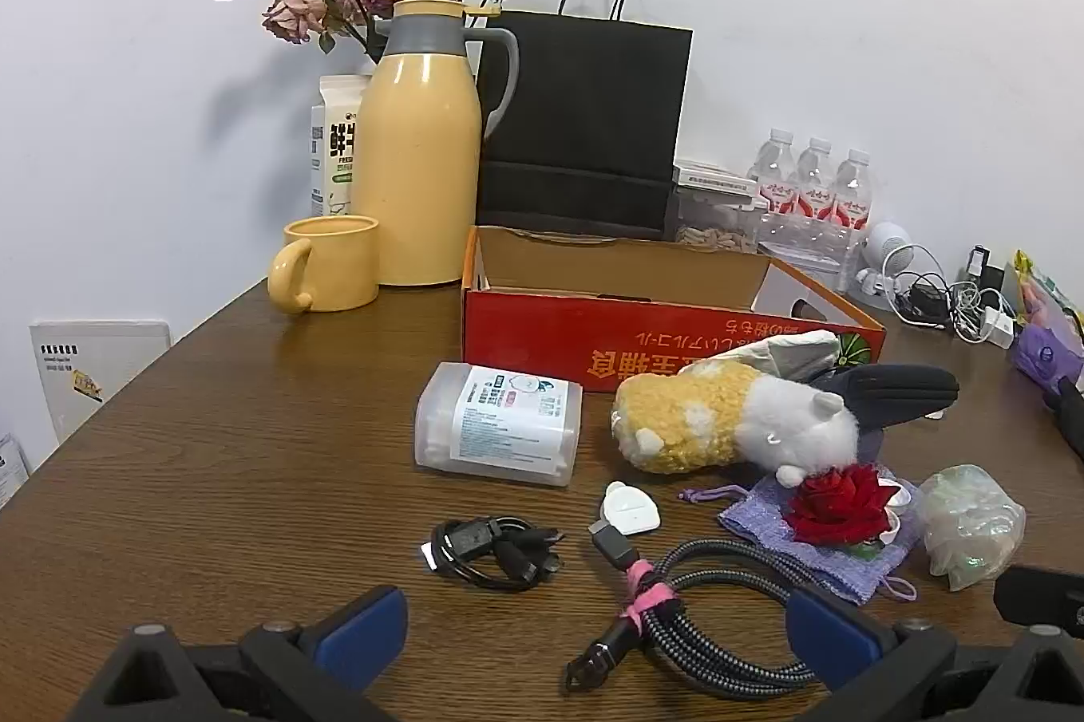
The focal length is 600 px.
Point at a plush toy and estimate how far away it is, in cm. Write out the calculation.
Position in the image: (719, 412)
Edge pixels: (613, 408), (857, 433)
Span in the image = sqrt((857 - 613)^2 + (433 - 408)^2) = 245 px
Physical span ≈ 12.9 cm
Distance from the camera = focal length * physical span / span in the image = 600 * 12.9 / 245 = 31.6 cm
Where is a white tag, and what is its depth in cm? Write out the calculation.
Position in the image: (511, 419)
Edge pixels: (455, 411), (564, 428)
Span in the image = sqrt((564 - 455)^2 + (428 - 411)^2) = 110 px
Physical span ≈ 5.5 cm
Distance from the camera = focal length * physical span / span in the image = 600 * 5.5 / 110 = 30.0 cm
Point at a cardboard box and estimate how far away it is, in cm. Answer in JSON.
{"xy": [591, 311], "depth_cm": 38.3}
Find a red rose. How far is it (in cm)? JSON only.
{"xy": [834, 509], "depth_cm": 27.5}
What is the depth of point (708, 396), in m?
0.316
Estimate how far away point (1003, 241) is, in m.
0.819
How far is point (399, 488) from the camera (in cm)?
29.7
